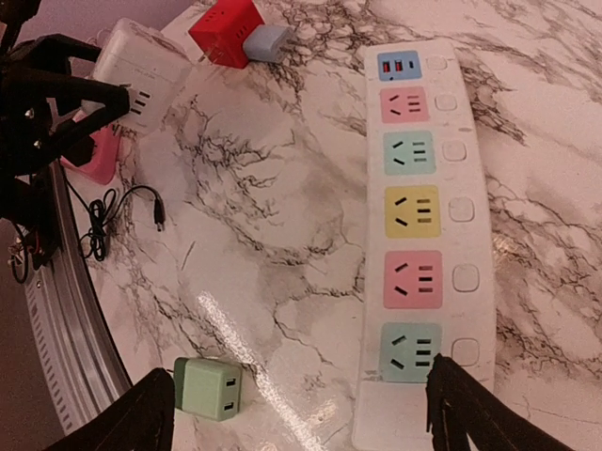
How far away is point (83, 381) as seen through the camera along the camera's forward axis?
270 millimetres

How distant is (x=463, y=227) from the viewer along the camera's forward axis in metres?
0.17

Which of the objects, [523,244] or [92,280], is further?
[92,280]

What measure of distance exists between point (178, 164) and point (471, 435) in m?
0.32

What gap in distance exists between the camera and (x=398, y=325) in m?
0.17

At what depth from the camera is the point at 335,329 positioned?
210mm

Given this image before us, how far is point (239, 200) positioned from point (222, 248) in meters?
0.04

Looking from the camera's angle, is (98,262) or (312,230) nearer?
(312,230)

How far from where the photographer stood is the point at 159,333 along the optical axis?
10.09 inches

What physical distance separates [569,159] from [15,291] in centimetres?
69.9

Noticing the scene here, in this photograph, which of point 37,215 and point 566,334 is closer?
point 566,334

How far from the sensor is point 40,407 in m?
0.28

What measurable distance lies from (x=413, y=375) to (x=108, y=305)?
28.6 centimetres

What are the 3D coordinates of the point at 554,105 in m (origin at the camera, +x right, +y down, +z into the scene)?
(0.221, -0.100, 0.201)

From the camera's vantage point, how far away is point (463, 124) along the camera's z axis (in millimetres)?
195

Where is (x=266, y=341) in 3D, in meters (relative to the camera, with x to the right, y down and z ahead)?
(-0.019, 0.085, 0.223)

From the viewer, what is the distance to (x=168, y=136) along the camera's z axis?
340 mm
